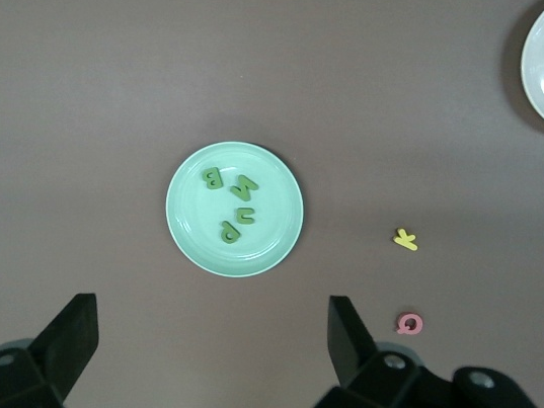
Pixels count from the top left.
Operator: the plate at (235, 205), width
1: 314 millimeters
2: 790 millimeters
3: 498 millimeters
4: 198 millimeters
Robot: 4
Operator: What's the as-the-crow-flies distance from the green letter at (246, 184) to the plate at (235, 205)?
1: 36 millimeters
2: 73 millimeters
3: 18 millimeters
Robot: 1
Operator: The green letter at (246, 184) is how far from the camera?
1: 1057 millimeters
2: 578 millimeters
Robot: 2
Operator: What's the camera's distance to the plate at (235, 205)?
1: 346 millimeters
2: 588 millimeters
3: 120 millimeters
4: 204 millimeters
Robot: 2
